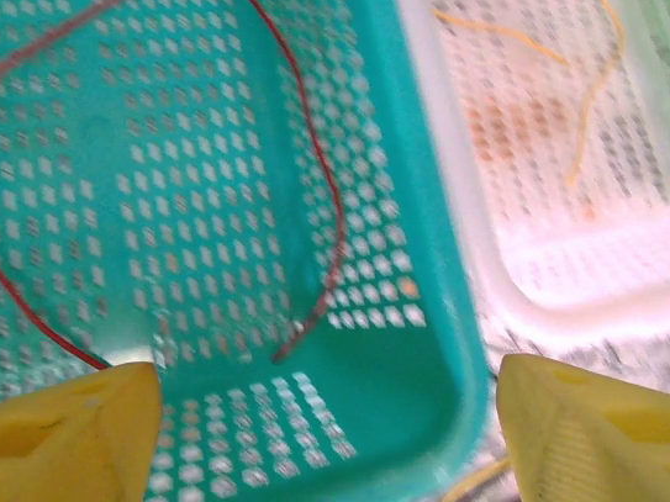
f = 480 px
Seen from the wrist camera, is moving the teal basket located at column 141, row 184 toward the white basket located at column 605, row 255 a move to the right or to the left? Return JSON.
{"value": "right"}
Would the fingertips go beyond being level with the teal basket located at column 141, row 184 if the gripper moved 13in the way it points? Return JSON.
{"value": true}
